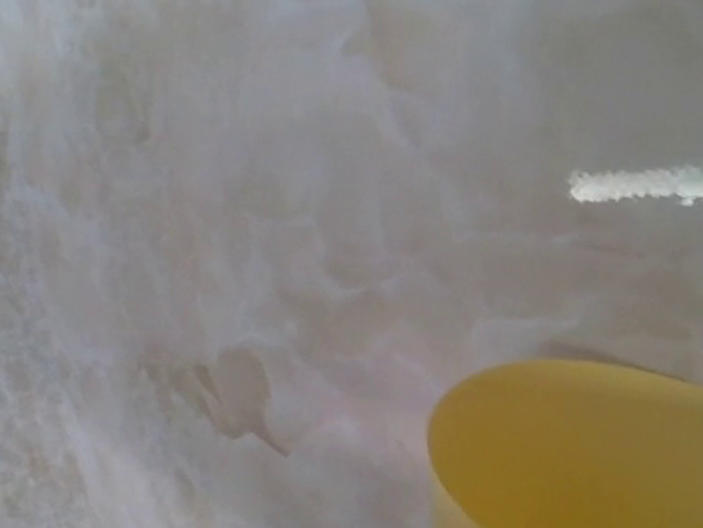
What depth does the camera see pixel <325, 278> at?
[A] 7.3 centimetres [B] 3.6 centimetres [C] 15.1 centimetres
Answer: C
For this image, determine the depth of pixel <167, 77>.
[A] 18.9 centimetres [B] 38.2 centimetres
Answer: A
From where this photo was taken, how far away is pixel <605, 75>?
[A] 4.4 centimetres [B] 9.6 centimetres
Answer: B
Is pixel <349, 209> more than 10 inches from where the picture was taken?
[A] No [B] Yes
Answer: A
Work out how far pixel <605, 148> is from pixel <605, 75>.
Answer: 0.9 centimetres
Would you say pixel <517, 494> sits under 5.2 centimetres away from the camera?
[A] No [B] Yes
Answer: A
